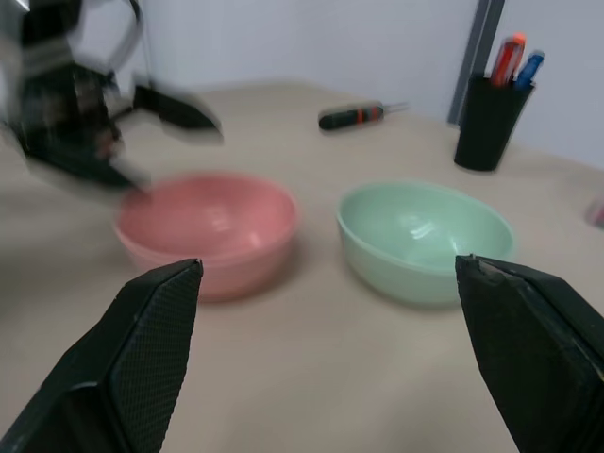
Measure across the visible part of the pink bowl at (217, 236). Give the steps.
Real size ≈ 11.6 cm
Edge pixels: (120, 241), (297, 233)
Size in the image = √((297 − 120)² + (241 − 233)²) = 177 px
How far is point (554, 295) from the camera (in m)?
0.069
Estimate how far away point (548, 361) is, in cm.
6.2
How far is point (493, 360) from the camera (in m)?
0.079
